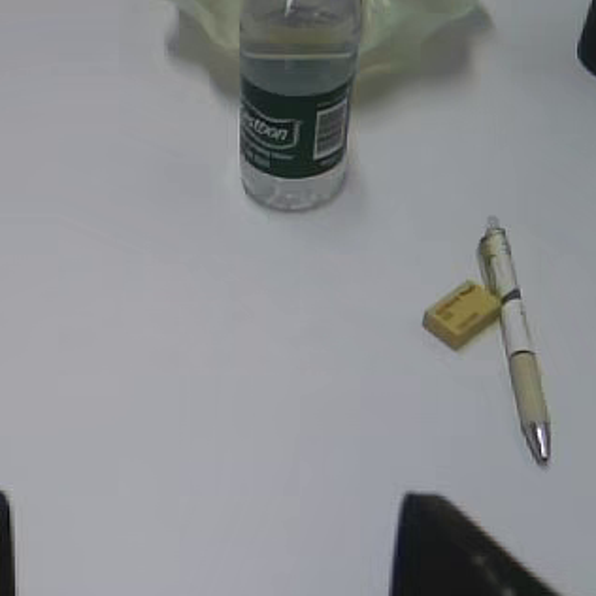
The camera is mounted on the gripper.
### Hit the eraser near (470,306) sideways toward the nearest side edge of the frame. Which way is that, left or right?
Right

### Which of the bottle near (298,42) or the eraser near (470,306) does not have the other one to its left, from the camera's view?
The bottle

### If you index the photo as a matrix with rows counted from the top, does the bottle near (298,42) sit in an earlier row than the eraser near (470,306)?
Yes

